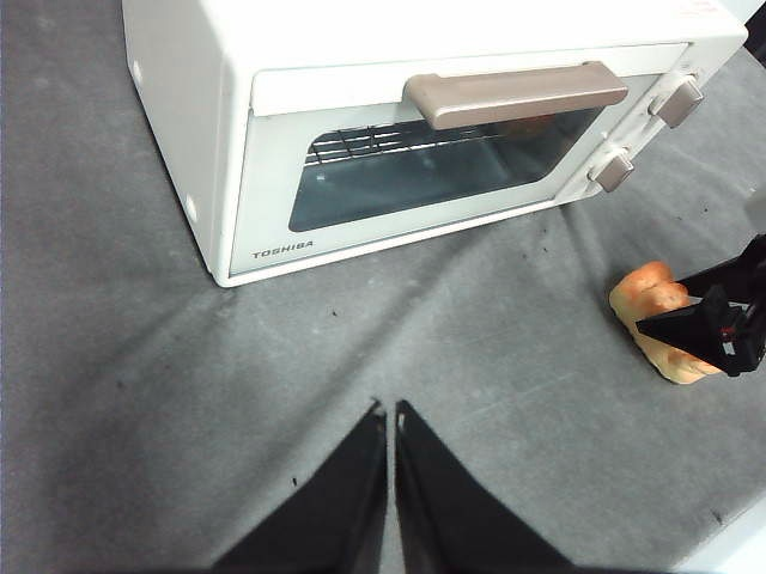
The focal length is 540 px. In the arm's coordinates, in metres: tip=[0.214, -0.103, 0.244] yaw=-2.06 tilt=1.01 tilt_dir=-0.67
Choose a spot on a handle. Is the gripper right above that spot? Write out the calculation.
Handle: pixel (515, 93)
Going straight down, the gripper lands at: (288, 562)
Gap right in the picture ~ 0.070 m
Gap up in the picture ~ 0.179 m
Picture right, in the arm's axes = (cos(yaw), sin(yaw)) = (cos(-2.06), sin(-2.06)) = (-0.470, -0.883)
Picture up, in the arm's axes = (-sin(yaw), cos(yaw)) = (0.883, -0.470)
Move = gap right * picture right + gap up * picture up = 0.070 * (-0.470, -0.883) + 0.179 * (0.883, -0.470) = (0.125, -0.146) m
Target = tip + move = (0.214, -0.103) + (0.125, -0.146) = (0.339, -0.249) m
Length of the move = sqrt(0.125**2 + (-0.146)**2) = 0.192 m
Lined up (within 0.02 m)? 0.192 >= 0.02, so no
